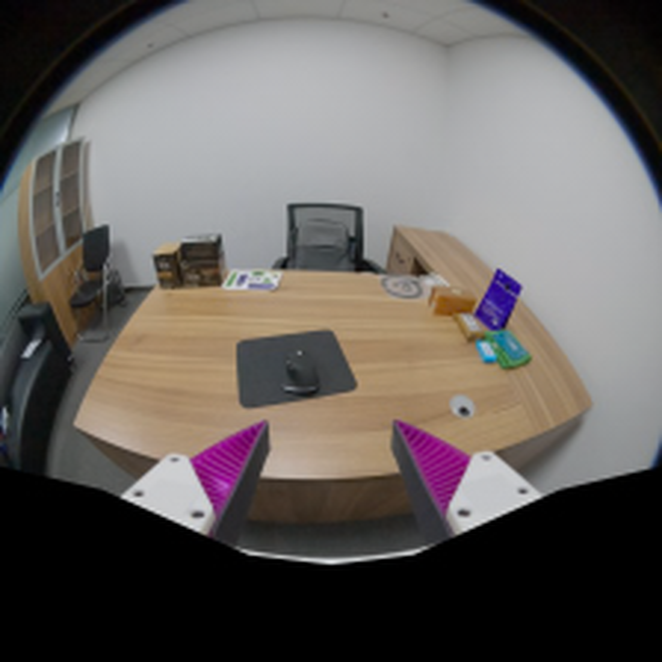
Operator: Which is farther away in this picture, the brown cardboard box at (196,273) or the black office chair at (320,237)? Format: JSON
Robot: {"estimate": "black office chair"}
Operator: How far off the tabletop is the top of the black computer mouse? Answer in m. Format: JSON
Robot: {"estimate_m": 0.050}
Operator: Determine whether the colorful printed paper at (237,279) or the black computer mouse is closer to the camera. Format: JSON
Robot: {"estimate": "black computer mouse"}
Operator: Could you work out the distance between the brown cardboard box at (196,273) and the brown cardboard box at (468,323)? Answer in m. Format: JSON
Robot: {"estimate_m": 0.915}
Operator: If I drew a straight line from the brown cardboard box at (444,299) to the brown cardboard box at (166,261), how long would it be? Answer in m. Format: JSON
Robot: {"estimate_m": 0.940}
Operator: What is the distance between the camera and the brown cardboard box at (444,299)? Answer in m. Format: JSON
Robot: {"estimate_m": 0.781}
